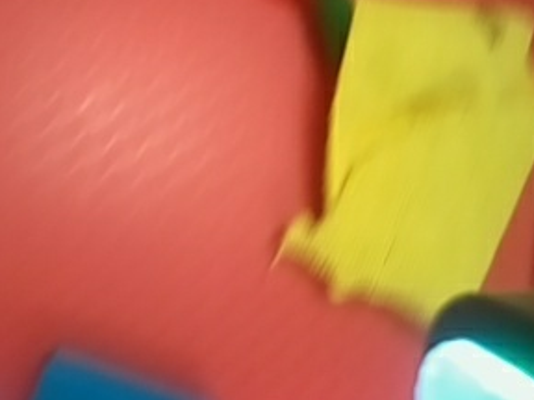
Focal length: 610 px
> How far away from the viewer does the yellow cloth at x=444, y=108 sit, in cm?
23.5 cm
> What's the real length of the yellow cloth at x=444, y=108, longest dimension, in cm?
12.3 cm
